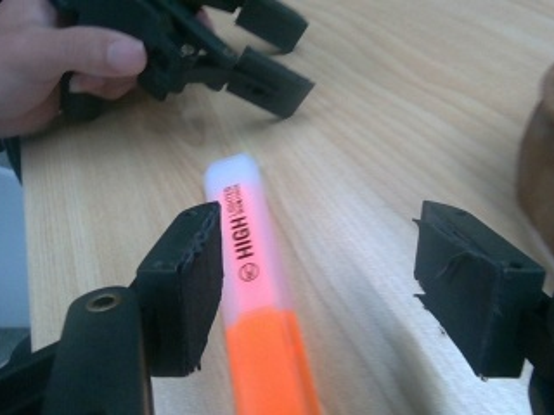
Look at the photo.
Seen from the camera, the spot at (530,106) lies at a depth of 17.4 cm.
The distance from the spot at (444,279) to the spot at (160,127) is 18.8 cm.
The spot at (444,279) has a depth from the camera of 8.6 cm.
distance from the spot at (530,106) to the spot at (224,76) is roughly 14.6 cm
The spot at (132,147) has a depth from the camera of 21.9 cm.
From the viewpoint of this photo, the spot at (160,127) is 22.5 cm away.
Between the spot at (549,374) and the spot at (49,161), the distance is 25.1 cm.
